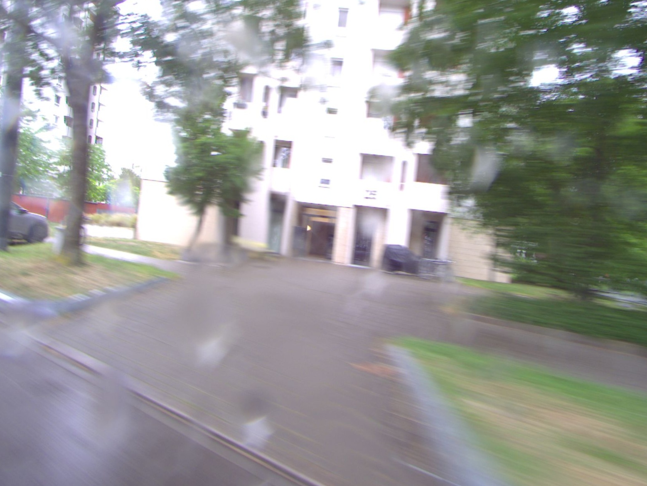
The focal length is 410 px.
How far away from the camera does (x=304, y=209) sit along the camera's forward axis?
83.3 feet

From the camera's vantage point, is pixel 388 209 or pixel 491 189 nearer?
pixel 491 189

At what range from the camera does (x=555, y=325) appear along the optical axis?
7.62 metres

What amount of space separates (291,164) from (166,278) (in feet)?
42.2

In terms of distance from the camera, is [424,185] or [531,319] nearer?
[531,319]

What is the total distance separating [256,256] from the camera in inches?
763

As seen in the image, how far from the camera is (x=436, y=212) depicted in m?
20.3

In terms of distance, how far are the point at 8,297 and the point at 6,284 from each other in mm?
760

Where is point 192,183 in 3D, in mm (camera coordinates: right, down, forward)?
(-4537, -1974, 14559)

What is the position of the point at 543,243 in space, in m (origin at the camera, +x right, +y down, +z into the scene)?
(4.52, 0.01, 8.18)

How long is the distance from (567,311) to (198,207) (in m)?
13.5

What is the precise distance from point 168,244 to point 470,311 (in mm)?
16577

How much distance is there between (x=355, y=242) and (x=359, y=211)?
5.38 ft

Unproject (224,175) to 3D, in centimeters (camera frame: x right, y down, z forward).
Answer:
(-366, -242, 1557)

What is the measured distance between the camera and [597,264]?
7400 mm

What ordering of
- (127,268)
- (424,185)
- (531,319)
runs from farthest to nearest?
(424,185) → (127,268) → (531,319)

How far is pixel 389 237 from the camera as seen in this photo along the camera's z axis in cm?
2093

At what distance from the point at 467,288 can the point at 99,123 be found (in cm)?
7662

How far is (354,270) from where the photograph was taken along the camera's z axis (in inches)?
705

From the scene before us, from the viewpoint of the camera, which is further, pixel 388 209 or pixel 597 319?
pixel 388 209

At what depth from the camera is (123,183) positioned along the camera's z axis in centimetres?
5007

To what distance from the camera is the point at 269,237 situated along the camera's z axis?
2275 cm

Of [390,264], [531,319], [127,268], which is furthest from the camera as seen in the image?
[390,264]
